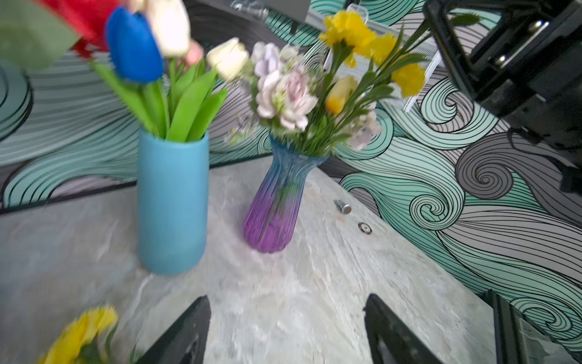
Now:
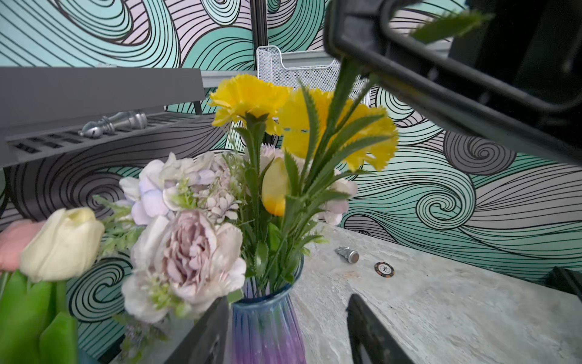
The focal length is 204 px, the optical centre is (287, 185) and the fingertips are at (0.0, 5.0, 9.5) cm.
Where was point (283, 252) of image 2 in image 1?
[322, 139]
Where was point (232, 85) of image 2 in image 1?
[345, 15]
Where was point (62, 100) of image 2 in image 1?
out of view
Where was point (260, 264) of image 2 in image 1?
[309, 136]
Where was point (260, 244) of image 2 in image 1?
[313, 125]
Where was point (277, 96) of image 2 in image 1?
[367, 34]
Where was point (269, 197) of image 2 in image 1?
[334, 96]
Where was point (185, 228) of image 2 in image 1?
[294, 79]
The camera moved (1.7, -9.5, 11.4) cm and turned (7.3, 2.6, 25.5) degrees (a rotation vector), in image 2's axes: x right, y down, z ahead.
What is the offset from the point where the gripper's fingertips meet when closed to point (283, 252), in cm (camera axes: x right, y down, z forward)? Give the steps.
In image 1: (322, 139)
Lens distortion: small, but non-square pixels can throw off triangulation
Depth ≈ 17.7 cm
Right of the camera ≈ -0.3 cm
Down from the camera ≈ 5.4 cm
From the fingertips = (right, down, depth) - fingertips = (-0.3, 5.4, 17.7) - (0.0, 5.0, 9.5) = (-0.3, 0.4, 8.2) cm
Would the fingertips close on that exact spot? no
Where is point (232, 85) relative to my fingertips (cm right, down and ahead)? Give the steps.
In image 1: (345, 15)
Lens distortion: small, but non-square pixels can throw off triangulation
Depth ≈ 15.0 cm
Right of the camera ≈ -4.0 cm
Down from the camera ≈ -6.9 cm
From the fingertips = (right, down, depth) - fingertips = (-4.0, -6.9, 15.0) - (0.0, 5.0, 9.5) = (-4.0, -11.9, 5.5) cm
Would the fingertips close on that exact spot? no
